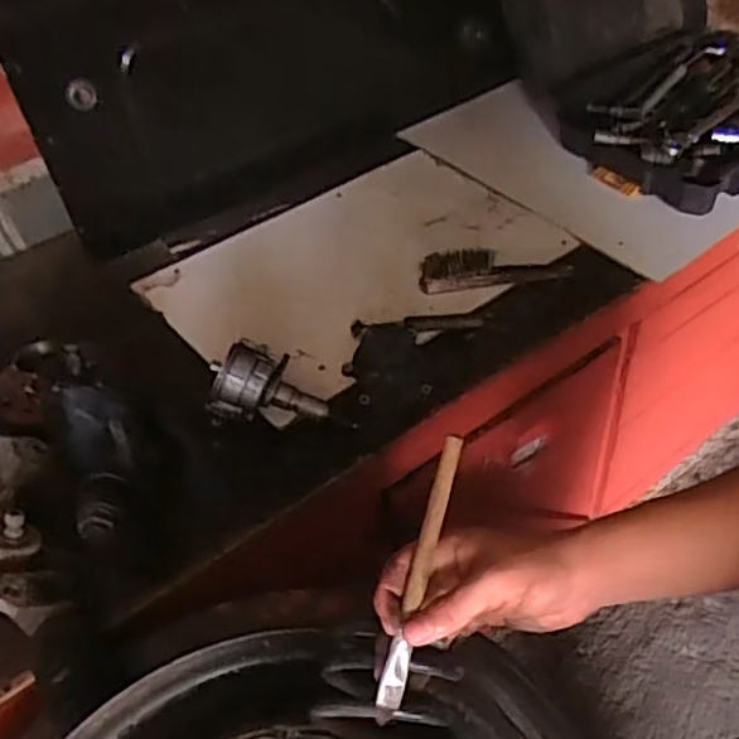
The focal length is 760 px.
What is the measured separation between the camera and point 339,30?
46.97 inches

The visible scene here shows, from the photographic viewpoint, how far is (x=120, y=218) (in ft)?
3.80

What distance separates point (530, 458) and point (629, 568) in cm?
67.7

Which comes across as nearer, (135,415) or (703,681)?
(135,415)

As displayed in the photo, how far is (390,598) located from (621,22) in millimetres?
1276

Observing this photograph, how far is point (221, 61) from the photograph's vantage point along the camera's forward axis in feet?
3.80

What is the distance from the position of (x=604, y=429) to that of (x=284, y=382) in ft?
2.01

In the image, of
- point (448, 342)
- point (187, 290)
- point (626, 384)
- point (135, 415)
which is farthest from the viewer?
point (626, 384)

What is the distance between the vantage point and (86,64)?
1019mm

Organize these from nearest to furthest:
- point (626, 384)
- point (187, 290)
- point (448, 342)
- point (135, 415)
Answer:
point (135, 415) < point (448, 342) < point (187, 290) < point (626, 384)

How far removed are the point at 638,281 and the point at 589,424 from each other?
266 millimetres

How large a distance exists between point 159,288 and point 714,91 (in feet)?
3.13

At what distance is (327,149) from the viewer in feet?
4.19

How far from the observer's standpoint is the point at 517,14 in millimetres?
1325

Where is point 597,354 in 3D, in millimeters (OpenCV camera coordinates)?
(326, -19, 1042)

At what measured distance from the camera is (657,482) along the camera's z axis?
151.5 centimetres

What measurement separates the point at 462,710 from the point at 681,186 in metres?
0.86

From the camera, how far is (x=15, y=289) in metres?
1.09

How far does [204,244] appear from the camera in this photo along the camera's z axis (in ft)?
3.80

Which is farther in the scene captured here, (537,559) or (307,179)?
(307,179)

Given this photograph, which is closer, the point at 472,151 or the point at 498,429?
the point at 498,429

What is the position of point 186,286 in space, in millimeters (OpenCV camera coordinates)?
(-234, -104, 1085)

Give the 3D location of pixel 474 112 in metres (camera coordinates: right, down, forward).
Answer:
(0.191, -0.434, 1.337)
